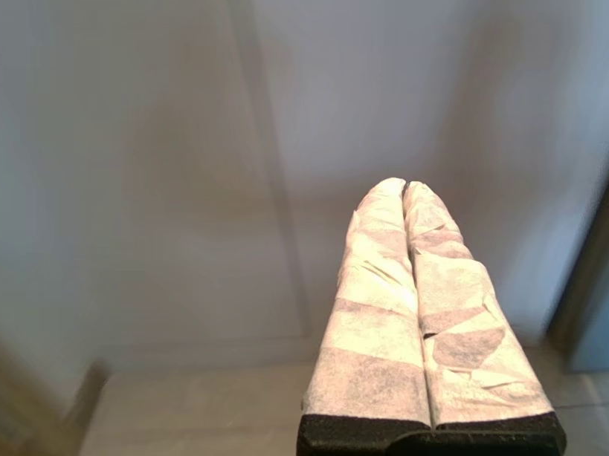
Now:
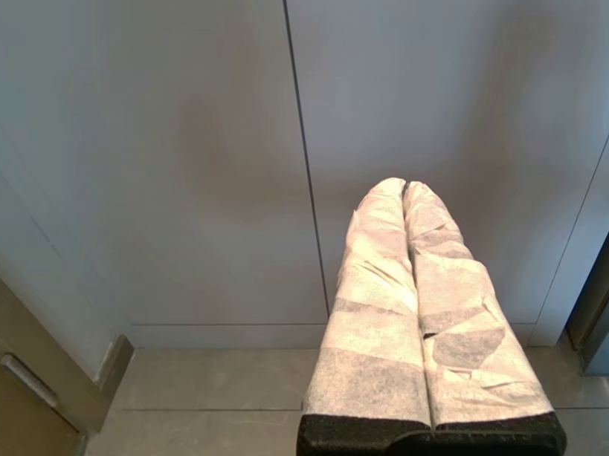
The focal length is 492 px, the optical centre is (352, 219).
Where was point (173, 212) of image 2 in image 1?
[143, 233]
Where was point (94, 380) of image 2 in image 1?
[66, 411]
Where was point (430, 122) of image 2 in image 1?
[403, 130]
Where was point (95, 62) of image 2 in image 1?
[51, 82]
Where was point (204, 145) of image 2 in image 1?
[171, 163]
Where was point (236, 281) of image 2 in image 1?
[212, 299]
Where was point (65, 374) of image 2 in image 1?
[35, 406]
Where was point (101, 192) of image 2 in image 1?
[65, 215]
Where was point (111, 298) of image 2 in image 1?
[82, 324]
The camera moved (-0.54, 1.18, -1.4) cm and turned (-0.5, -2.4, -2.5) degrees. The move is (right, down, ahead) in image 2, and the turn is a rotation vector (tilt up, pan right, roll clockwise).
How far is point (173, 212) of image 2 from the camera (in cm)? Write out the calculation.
In image 1: (143, 233)
Lens distortion: small
With the camera's turn undone = (143, 233) rotated by (0.5, 2.4, 2.5) degrees = (167, 220)
Shift in y = 220 - 212 = 8 px, too small to triangulate
Estimated depth ≈ 82.9 cm
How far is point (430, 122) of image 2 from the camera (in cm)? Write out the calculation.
In image 1: (403, 130)
Lens distortion: small
With the camera's turn undone = (403, 130) rotated by (0.5, 2.4, 2.5) degrees = (428, 128)
Shift in y = 128 - 122 = 6 px, too small to triangulate
Estimated depth ≈ 70.5 cm
